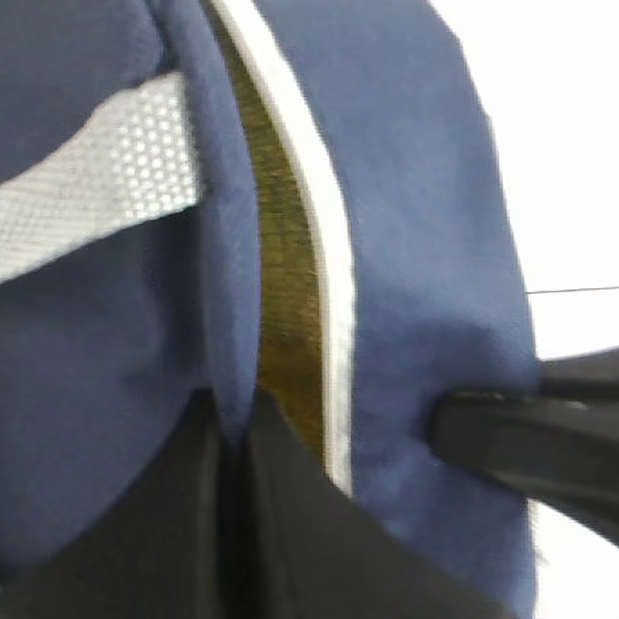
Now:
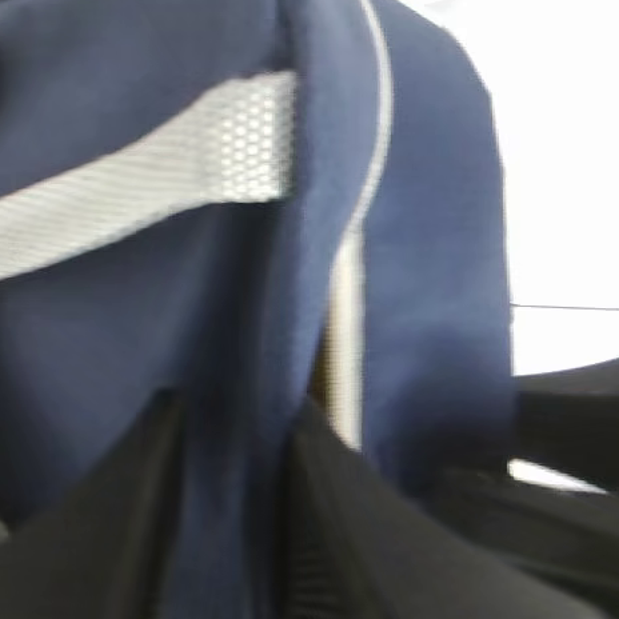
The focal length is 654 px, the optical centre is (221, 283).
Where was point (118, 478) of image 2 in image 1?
on the gripper
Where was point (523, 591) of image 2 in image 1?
on the gripper
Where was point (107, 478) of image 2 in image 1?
on the gripper
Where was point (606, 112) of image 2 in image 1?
[558, 94]
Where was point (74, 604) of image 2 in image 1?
on the gripper
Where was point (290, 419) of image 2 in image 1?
on the gripper
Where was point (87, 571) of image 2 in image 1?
on the gripper
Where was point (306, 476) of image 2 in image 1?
on the gripper
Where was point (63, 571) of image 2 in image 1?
on the gripper
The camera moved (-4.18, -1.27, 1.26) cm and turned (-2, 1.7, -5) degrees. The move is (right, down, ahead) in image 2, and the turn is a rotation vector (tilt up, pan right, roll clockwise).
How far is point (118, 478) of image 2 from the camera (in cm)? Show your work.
In image 1: it moves with the camera, so can't triangulate
Depth by eye: about 8.5 cm
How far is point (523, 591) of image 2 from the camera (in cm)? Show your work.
In image 1: it moves with the camera, so can't triangulate
Depth by eye: about 6.1 cm
